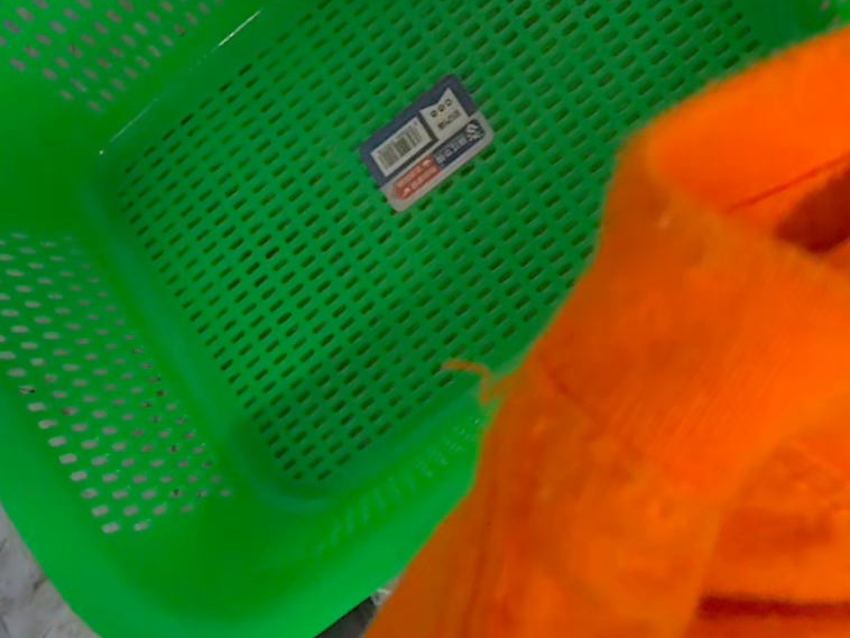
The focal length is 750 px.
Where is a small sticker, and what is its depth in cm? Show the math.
Pixel: (437, 136)
Edges: (374, 183), (476, 105)
Size in the image = √((476 − 374)² + (183 − 105)²) = 128 px
True size ≈ 5.6 cm
Distance from the camera = focal length × true size ÷ size in the image = 750 × 5.6 ÷ 128 = 32.8 cm
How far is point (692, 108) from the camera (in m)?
0.068
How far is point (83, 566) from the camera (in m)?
0.258
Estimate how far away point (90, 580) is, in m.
0.258
